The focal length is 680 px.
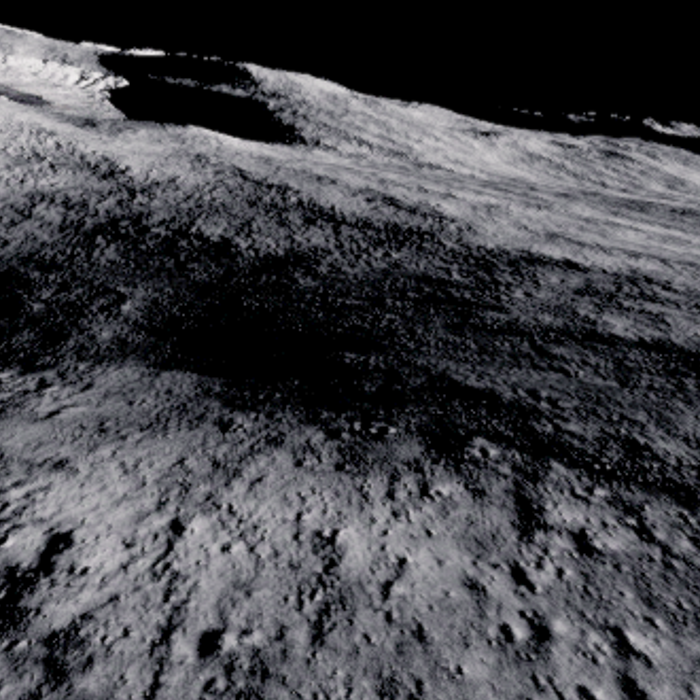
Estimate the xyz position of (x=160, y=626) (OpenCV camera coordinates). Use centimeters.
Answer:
(-362, 546, 1489)

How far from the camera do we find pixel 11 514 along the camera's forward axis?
2086 centimetres

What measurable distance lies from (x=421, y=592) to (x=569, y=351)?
2473cm

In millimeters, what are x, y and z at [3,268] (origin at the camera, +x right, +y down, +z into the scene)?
(-28606, -7248, 62150)

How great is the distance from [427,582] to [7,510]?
1235cm

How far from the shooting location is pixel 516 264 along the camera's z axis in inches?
2574

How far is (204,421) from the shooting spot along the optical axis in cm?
2984

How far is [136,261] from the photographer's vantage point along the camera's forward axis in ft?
211

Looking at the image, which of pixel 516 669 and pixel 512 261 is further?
pixel 512 261

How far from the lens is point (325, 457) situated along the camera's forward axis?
973 inches

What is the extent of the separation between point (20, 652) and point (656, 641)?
12.3 metres

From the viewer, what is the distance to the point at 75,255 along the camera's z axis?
6580 centimetres

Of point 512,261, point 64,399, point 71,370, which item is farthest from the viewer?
point 512,261

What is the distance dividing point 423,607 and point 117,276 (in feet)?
167

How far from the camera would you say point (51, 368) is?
40763mm

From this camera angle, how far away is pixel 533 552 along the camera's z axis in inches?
680

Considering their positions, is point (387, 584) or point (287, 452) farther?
point (287, 452)

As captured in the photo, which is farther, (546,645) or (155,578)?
(155,578)

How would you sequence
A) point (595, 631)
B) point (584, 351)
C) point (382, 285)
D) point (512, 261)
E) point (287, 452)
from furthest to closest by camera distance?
point (512, 261)
point (382, 285)
point (584, 351)
point (287, 452)
point (595, 631)

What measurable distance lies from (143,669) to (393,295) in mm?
40599

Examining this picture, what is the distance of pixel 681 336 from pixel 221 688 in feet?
119

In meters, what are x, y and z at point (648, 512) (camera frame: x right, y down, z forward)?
(8.81, 4.75, 19.29)

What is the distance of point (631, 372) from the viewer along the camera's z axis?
1313 inches
